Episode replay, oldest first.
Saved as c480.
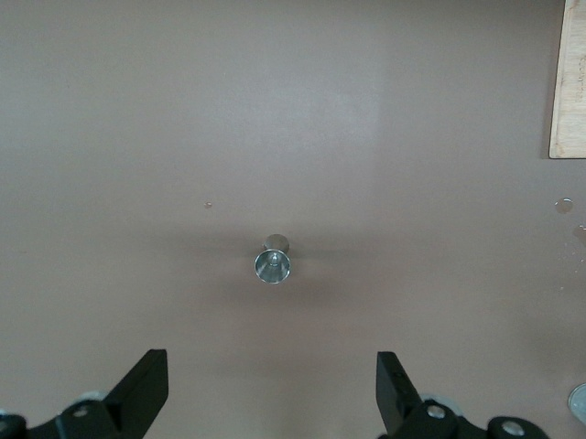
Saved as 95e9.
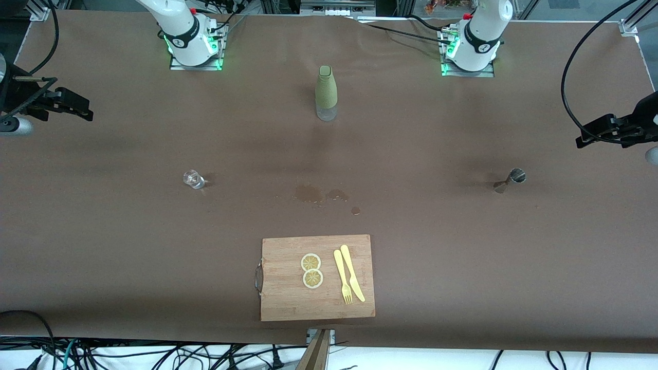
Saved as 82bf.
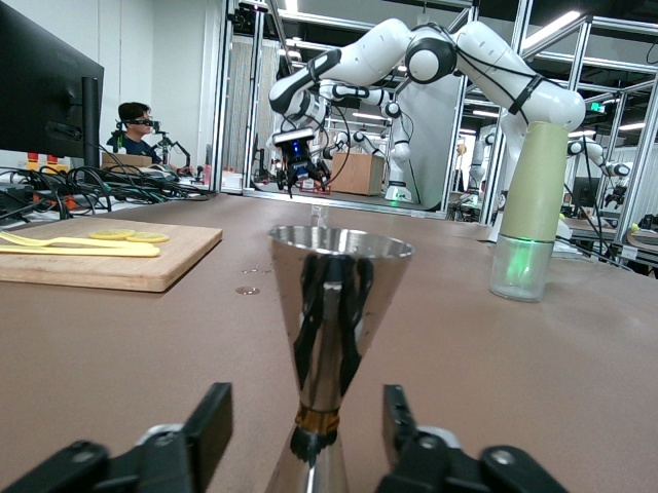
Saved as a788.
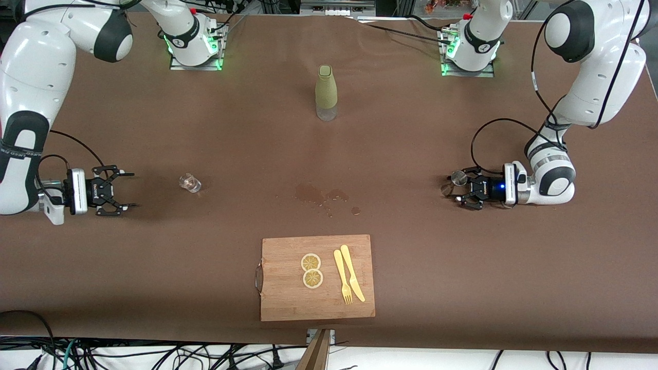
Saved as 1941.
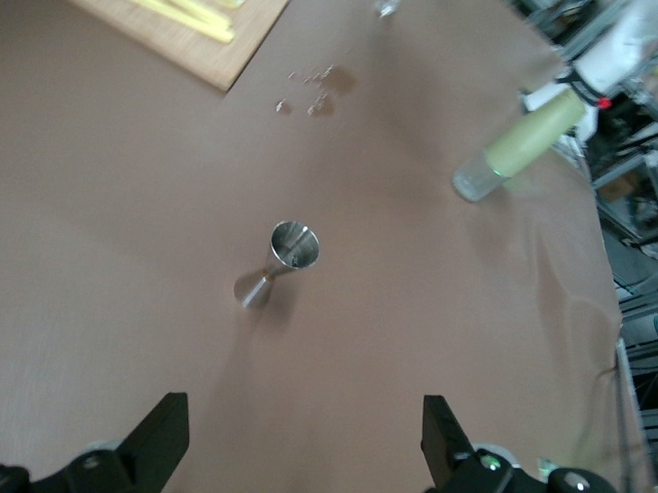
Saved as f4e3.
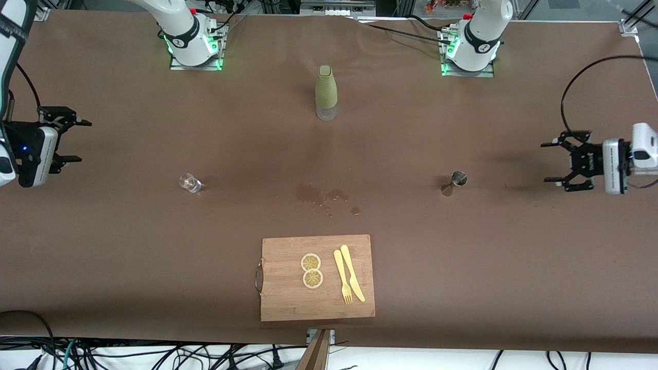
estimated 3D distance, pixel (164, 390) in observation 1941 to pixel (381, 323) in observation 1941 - 265mm
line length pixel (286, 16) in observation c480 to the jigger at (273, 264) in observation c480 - 371mm
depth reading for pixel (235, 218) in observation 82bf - 1016mm
